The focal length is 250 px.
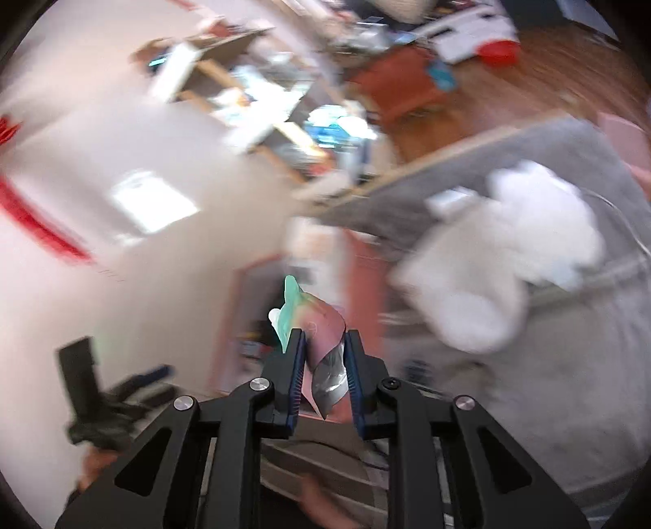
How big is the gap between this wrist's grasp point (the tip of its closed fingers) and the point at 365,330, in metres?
0.252

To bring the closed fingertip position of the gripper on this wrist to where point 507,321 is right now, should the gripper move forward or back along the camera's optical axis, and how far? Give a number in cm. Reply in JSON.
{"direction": "forward", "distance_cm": 12.6}

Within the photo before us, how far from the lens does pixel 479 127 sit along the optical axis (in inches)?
35.48

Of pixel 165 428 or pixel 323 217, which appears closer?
pixel 165 428

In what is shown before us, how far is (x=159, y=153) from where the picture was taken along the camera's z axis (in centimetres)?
49.3

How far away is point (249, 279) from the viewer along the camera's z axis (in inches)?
23.98

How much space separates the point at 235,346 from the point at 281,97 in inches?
26.72

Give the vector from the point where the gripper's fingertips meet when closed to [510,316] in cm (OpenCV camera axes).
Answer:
(24.9, 2.6, 12.4)

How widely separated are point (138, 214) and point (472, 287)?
0.645 meters

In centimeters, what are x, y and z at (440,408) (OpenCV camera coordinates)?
(3.8, 4.4, 6.3)

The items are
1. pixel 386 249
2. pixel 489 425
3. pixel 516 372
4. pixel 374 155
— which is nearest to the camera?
pixel 489 425

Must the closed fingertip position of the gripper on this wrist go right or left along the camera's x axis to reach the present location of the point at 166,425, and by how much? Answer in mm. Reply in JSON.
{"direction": "left", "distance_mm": 45}

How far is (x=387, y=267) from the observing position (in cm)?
47.4

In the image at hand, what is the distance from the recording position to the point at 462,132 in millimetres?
971

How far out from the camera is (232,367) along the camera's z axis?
1.670ft

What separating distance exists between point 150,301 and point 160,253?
0.356 ft

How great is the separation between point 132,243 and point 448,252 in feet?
1.946

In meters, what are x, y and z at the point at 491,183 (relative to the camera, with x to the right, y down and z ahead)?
(0.323, -0.160, 0.369)

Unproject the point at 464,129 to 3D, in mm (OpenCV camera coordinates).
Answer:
(737, -712, 975)

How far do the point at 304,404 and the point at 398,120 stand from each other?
62.54 inches

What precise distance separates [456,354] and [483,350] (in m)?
0.042

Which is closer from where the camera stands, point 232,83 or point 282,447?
point 282,447

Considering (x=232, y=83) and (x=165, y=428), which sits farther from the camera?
(x=232, y=83)

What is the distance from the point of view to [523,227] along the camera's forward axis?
239 mm

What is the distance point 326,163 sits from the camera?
72.6 cm

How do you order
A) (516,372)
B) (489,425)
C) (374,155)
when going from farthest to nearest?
(374,155) → (516,372) → (489,425)

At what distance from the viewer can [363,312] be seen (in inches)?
14.68
